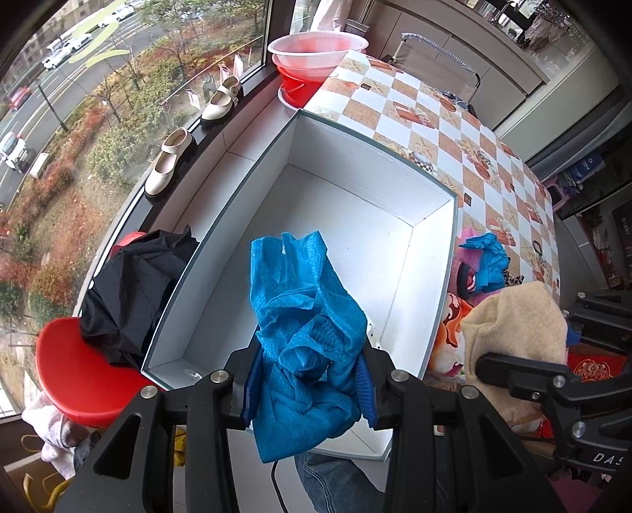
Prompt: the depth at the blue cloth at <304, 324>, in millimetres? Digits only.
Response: 95

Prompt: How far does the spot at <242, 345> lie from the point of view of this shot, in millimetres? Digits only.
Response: 243

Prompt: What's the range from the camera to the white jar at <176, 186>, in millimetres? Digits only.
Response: no white jar visible

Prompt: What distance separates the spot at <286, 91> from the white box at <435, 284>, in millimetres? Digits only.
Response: 1048

